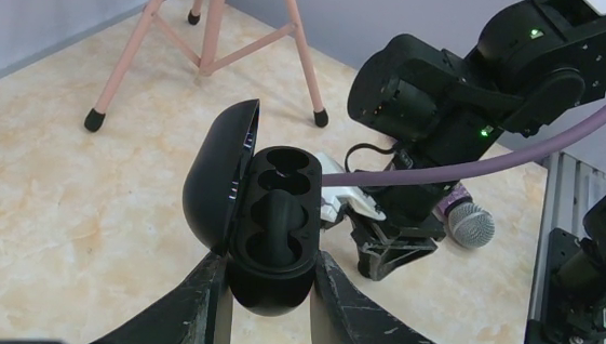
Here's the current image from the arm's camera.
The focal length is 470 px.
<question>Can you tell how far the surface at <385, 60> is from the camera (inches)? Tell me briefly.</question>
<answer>The surface at <385, 60> lies at roughly 13.8 inches from the camera.</answer>
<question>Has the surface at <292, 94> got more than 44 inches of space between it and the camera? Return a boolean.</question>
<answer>false</answer>
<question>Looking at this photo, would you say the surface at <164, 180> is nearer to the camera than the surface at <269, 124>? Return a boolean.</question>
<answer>true</answer>
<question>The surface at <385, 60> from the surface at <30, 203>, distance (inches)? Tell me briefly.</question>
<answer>The surface at <30, 203> lies at a distance from the surface at <385, 60> of about 14.8 inches.</answer>
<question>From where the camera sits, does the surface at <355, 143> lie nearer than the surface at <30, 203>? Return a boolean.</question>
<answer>false</answer>
